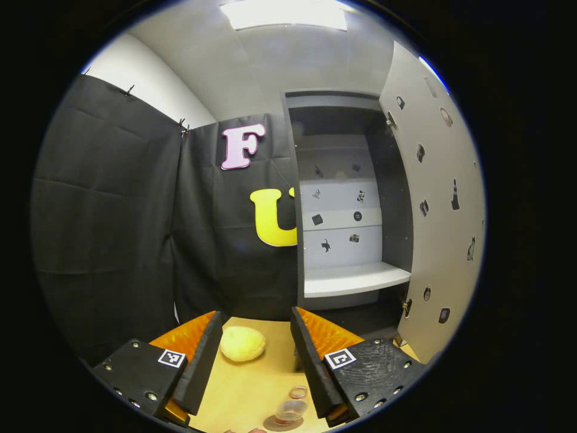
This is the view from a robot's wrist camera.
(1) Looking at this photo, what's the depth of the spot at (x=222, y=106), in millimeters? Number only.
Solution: 2427
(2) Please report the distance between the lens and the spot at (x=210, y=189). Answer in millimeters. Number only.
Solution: 1093
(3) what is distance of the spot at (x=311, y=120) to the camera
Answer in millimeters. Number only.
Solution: 612
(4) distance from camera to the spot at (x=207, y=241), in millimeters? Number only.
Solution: 1034
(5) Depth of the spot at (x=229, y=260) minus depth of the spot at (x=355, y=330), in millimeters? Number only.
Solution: 472
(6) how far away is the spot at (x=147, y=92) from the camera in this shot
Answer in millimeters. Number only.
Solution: 1083
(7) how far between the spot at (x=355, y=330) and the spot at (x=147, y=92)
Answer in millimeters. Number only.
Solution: 2482
